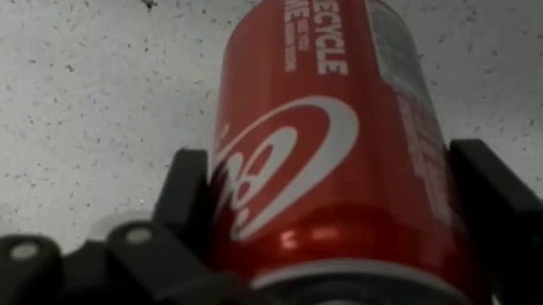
Give me the range from the camera to the can at (320, 122). Measure in cm. Format: JSON
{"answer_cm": 14.6}
Kindly provide the distance between pixel (418, 211) and the can at (320, 122). Measure in cm. Format: JSON
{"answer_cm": 2.7}
Need the farther of pixel (331, 161) and pixel (348, 0) from the camera. Format: JSON
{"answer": "pixel (348, 0)"}
What's the camera depth reading for pixel (342, 277) in cm? Format: JSON
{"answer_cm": 12.4}
distance from camera to pixel (136, 8) in cm? Format: JSON
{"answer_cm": 32.6}
Estimate how far from the lens pixel (383, 209) is. Measure in cm. Format: JSON
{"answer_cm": 13.0}
Looking at this photo, what's the depth of pixel (283, 127) in cm? Format: JSON
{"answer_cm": 14.8}
